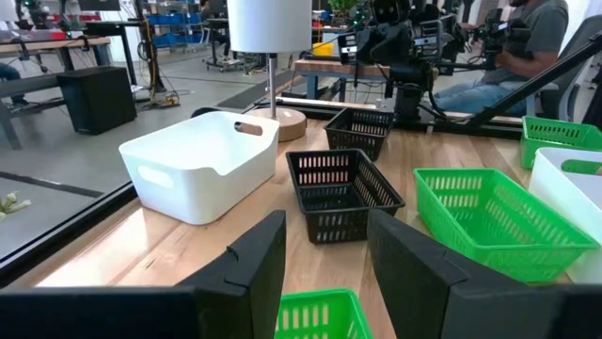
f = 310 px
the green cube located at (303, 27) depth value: Not in frame.
